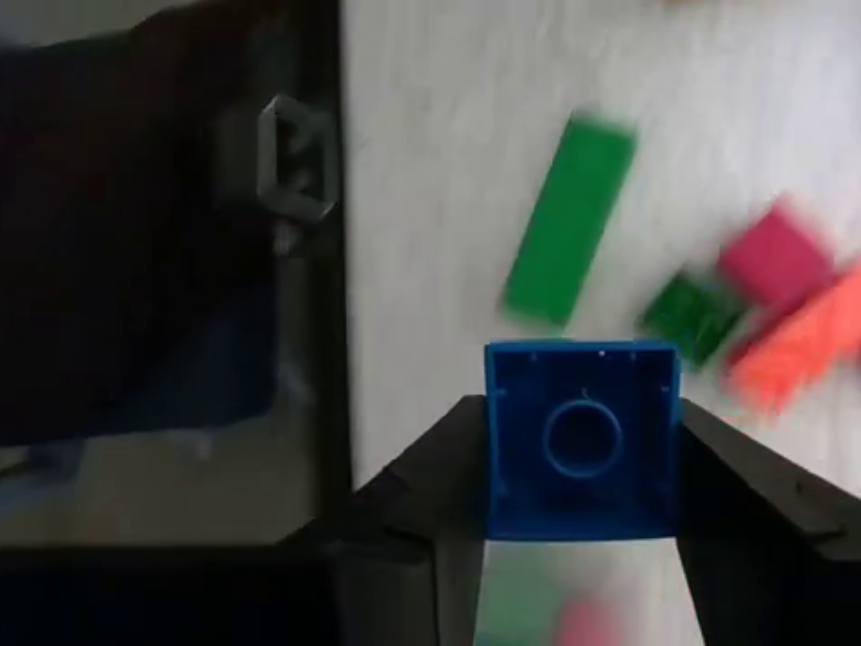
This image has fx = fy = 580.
The long orange block at pixel [818, 334] stays put; if you carried the long green block at pixel [596, 146] there, would you move it right or left across the image? Answer: Right
Which side of the image would the long orange block at pixel [818, 334] move toward on its way to the small blue square block at pixel [580, 395], the left or the right? Answer: Left
With the small blue square block at pixel [580, 395] as the destination, does the long orange block at pixel [818, 334] travel closer to the camera or farther from the camera? Answer: Closer
